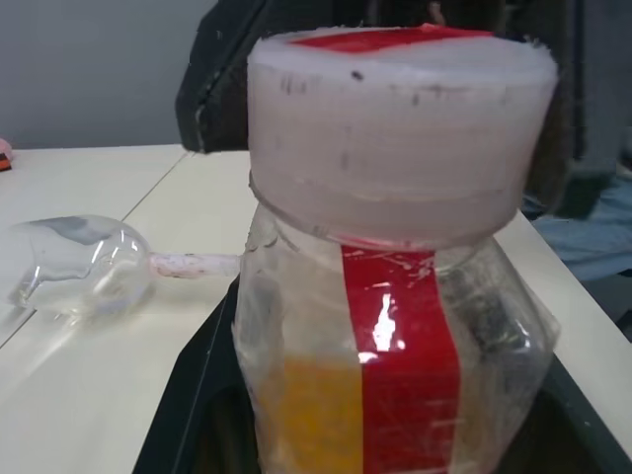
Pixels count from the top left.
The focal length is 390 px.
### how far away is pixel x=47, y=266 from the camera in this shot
24.8 cm

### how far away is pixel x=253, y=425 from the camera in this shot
6.1 cm

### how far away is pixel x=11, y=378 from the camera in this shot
23.3 cm

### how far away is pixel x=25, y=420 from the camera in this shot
20.9 cm

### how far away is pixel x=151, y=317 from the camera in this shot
27.2 cm

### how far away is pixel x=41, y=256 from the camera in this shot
24.9 cm

